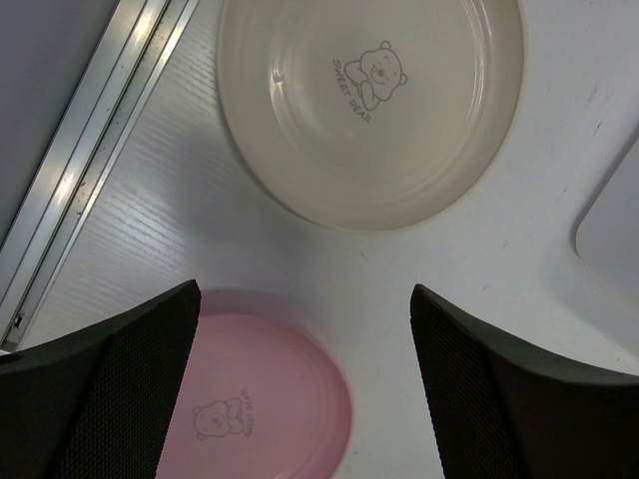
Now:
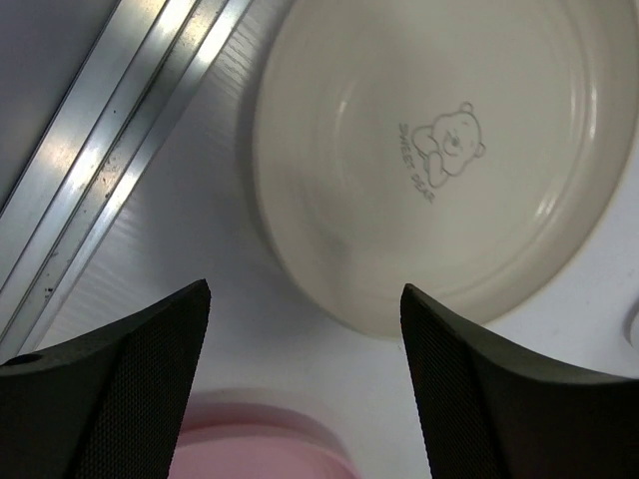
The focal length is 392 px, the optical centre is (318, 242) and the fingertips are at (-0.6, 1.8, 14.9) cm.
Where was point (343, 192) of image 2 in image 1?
[297, 117]
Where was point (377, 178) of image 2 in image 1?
[322, 104]
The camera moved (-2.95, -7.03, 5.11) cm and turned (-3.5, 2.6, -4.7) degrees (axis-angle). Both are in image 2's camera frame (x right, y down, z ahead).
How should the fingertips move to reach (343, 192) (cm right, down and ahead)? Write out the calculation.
Match in image 1: (297, 117)
Lens distortion: small
Without the rotation = (297, 117) rotated by (3.5, -2.6, 4.7) degrees = (290, 88)
Shift in y = 88 - 192 = -104 px
Pixels from centre = 88 - 242 = -154 px
Depth = (focal length × move down - pixels from centre × move ahead) / shift = (392 × (-7.03) - (-154) × 5.11) / (-104) = (-2755.76 - (-786.94)) / (-104) = -1968.82 / (-104) = 18.9 cm
Right of the camera = (x - centre x) × depth / focal length = (343 - 318) × 18.9 / 392 = 1.2 cm
Down from the camera = (y - centre y) × depth / focal length = (192 - 242) × 18.9 / 392 = -2.4 cm
From the fingertips = (right, down, depth) - fingertips = (1.2, -2.4, 18.9) - (-0.6, 1.8, 14.9) = (1.8, -4.2, 4.0) cm
Between the fingers? no
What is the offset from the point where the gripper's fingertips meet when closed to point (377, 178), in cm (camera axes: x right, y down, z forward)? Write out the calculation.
Match in image 1: (322, 104)
Lens distortion: small
Without the rotation = (322, 104) rotated by (3.5, -2.6, 4.7) degrees = (317, 77)
Shift in y = 77 - 178 = -101 px
Pixels from centre = 77 - 242 = -165 px
Depth = (focal length × move down - pixels from centre × move ahead) / shift = (392 × (-7.03) - (-165) × 5.11) / (-101) = (-2755.76 - (-843.15)) / (-101) = -1912.61 / (-101) = 18.9 cm
Right of the camera = (x - centre x) × depth / focal length = (377 - 318) × 18.9 / 392 = 2.8 cm
Down from the camera = (y - centre y) × depth / focal length = (178 - 242) × 18.9 / 392 = -3.1 cm
From the fingertips = (right, down, depth) - fingertips = (2.8, -3.1, 18.9) - (-0.6, 1.8, 14.9) = (3.4, -4.9, 4.0) cm
Between the fingers? no
